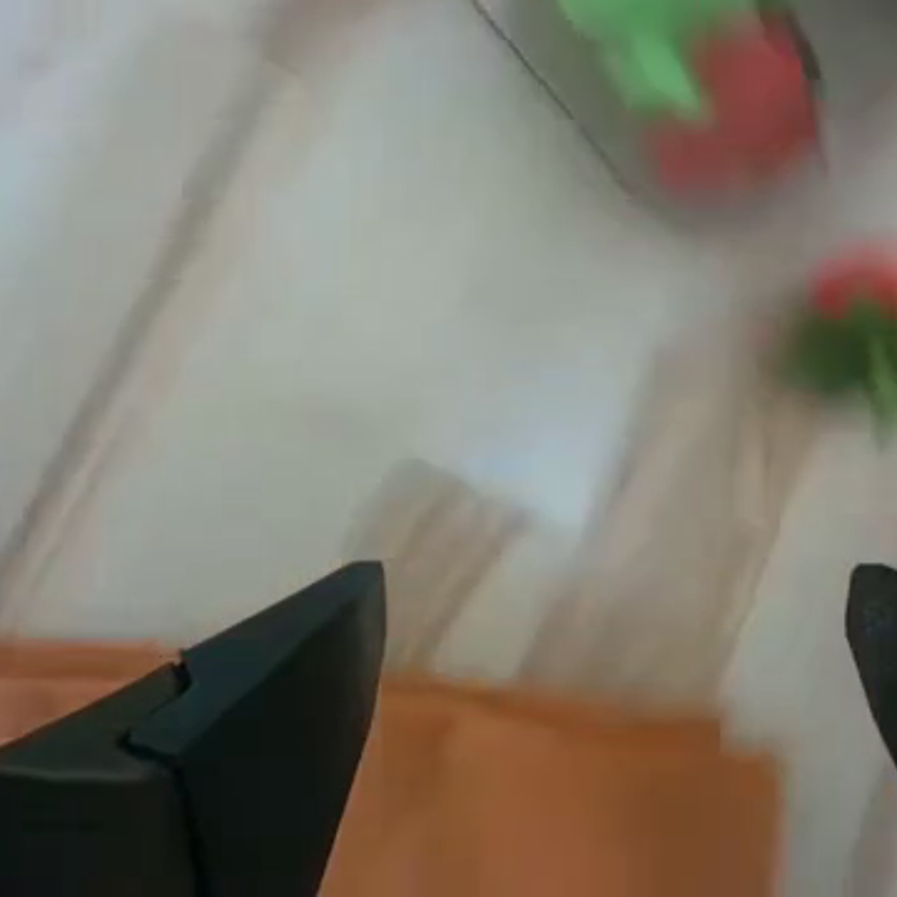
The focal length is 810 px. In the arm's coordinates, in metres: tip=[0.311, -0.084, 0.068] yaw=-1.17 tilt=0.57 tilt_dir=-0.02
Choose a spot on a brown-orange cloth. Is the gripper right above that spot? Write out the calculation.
Brown-orange cloth: pixel (536, 796)
Going straight down, the gripper lands at: (518, 594)
Gap right in the picture ≈ 0.001 m
Gap up in the picture ≈ -0.037 m
Picture right, in the arm's axes = (cos(yaw), sin(yaw)) = (cos(-1.17), sin(-1.17)) = (0.390, -0.921)
Picture up, in the arm's axes = (-sin(yaw), cos(yaw)) = (0.921, 0.390)
Move = gap right * picture right + gap up * picture up = 0.001 * (0.390, -0.921) + (-0.037) * (0.921, 0.390) = (-0.034, -0.015) m
Goal = tip + move = (0.311, -0.084) + (-0.034, -0.015) = (0.277, -0.099) m
Distance to move = sqrt((-0.034)^2 + (-0.015)^2) = 0.037 m
Lined up (within 0.02 m)? 0.037 >= 0.02, so no
